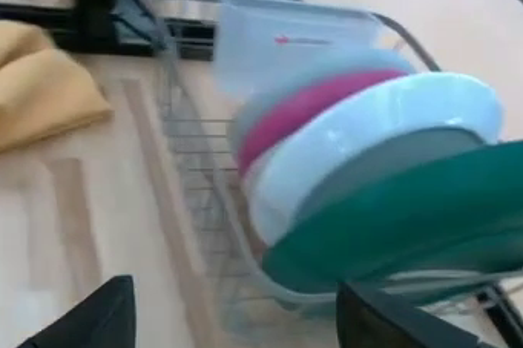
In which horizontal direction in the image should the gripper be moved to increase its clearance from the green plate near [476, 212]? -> Left
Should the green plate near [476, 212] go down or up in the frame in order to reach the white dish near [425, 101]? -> Up
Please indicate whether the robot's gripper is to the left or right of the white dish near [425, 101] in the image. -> Left
